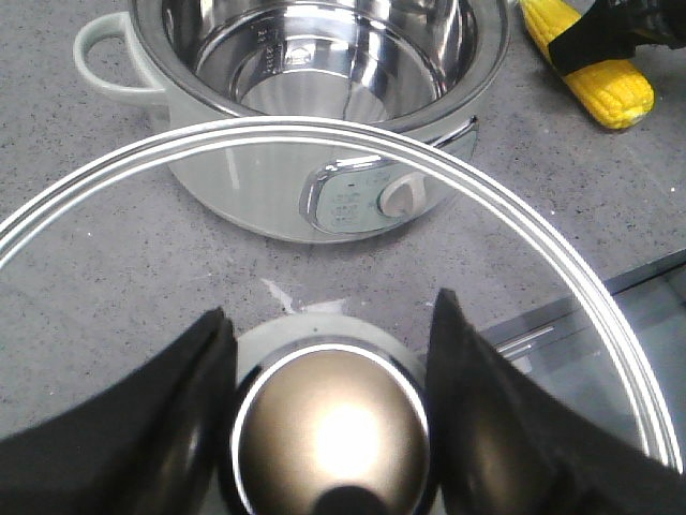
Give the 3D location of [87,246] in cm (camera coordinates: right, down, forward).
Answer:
(-18.4, 0.9, 37.9)

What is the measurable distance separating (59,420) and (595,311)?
14.9cm

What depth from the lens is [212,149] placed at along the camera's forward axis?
17.6cm

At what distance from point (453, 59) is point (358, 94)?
0.305ft

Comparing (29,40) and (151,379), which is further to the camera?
(29,40)

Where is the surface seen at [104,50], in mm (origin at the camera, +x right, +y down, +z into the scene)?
(-217, -166, 481)

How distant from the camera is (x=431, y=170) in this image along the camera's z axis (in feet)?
0.608

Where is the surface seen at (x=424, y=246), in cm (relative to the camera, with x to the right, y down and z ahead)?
(6.3, 1.0, 40.7)

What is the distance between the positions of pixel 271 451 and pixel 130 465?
1.29 inches

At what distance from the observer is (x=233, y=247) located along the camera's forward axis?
15.33 inches

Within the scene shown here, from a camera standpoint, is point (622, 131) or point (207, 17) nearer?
point (207, 17)

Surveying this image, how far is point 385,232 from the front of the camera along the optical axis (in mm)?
409

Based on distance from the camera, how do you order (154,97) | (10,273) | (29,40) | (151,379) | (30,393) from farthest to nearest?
(29,40) → (10,273) → (30,393) → (154,97) → (151,379)

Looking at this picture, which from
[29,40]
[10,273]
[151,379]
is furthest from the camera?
[29,40]

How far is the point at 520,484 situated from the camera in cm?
7.4

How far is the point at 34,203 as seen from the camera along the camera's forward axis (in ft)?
0.490

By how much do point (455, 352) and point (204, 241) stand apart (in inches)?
12.20

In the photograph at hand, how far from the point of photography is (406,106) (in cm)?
42.4

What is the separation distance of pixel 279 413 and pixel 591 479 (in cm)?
5.4

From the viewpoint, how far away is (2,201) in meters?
0.391

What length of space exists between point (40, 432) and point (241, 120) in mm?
125

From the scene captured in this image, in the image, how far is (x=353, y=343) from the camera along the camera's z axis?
0.106m

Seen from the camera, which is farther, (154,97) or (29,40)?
(29,40)
